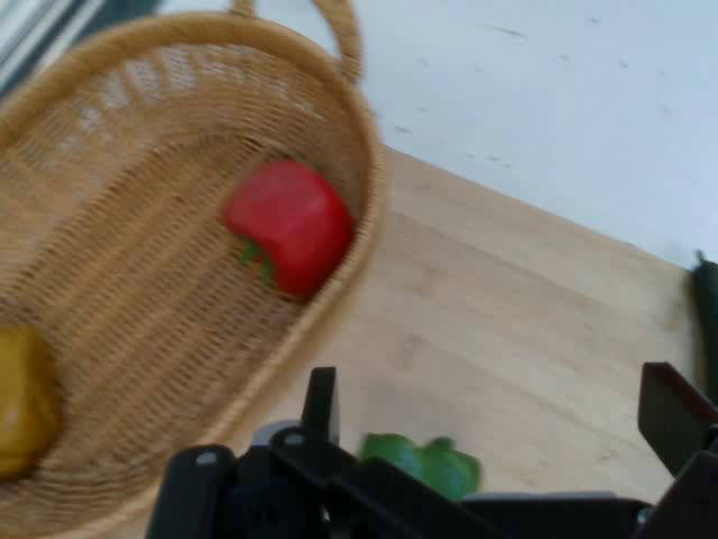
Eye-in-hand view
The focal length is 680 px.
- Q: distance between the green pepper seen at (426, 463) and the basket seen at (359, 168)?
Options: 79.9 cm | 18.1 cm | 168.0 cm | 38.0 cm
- 18.1 cm
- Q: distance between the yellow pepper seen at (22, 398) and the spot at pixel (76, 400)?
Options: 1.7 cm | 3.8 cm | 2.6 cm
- 3.8 cm
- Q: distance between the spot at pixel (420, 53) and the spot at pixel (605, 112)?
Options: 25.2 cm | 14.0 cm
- 14.0 cm
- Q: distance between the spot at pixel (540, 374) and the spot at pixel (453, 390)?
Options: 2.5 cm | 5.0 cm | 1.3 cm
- 5.0 cm
